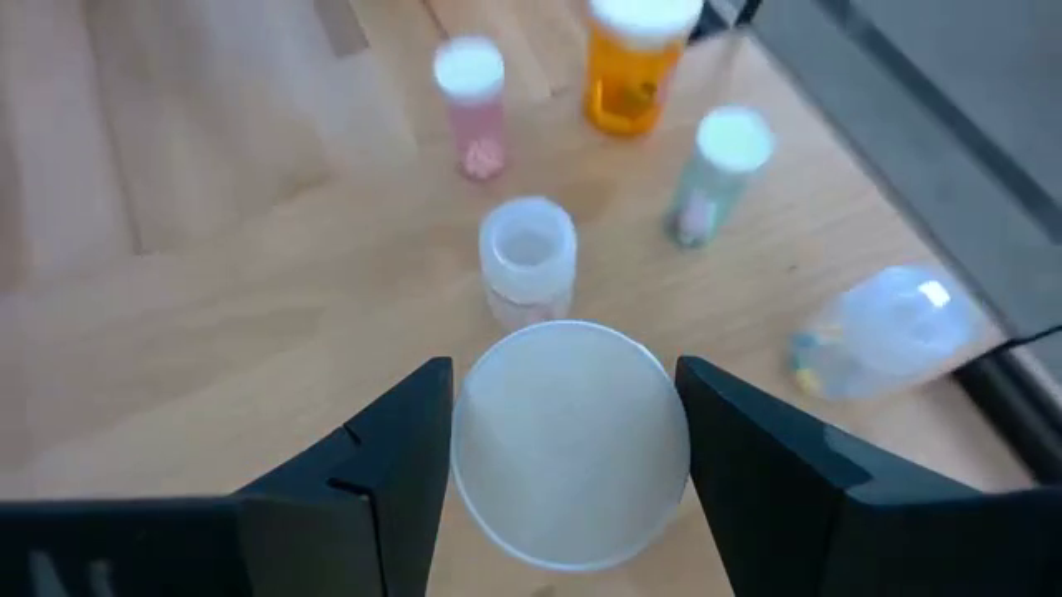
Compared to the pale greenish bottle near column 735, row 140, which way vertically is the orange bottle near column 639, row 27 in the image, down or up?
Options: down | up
up

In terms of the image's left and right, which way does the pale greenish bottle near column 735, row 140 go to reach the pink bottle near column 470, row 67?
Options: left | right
left

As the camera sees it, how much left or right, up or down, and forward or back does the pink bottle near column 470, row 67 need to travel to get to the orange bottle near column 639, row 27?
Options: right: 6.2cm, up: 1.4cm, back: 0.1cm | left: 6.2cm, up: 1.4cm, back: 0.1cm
right: 6.2cm, up: 1.4cm, back: 0.1cm

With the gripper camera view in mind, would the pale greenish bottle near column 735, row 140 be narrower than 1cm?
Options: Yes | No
No

